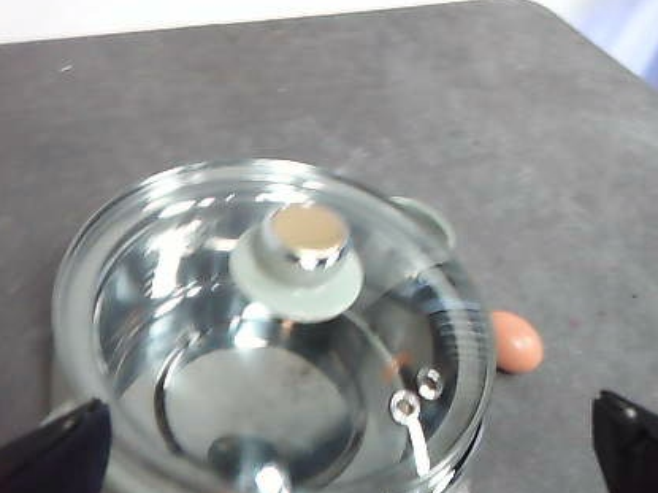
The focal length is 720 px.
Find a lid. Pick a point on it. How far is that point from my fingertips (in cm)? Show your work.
Where the fingertips would meet: at (352, 419), depth ≈ 13.3 cm
Lid: at (321, 379), depth ≈ 51.3 cm
Ahead = object depth − fingertip depth = 51.3 − 13.3 = 38.0 cm
Right of the fingertips ≈ -2.2 cm
Down from the fingertips ≈ 4.9 cm
Total distance = √(ahead² + right² + down²) = √(38.0² + (-2.2)² + 4.9²) = 38.4 cm
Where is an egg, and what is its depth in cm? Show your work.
Pixel: (519, 343)
Edge pixels: (515, 315), (522, 371)
Apparent span = √((522 − 515)² + (371 − 315)²) = 56 px
Actual span ≈ 4.5 cm
Distance = focal length × actual span / apparent span = 720 × 4.5 / 56 = 57.9 cm
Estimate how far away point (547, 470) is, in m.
0.528
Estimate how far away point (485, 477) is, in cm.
51.0
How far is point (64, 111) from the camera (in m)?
0.668
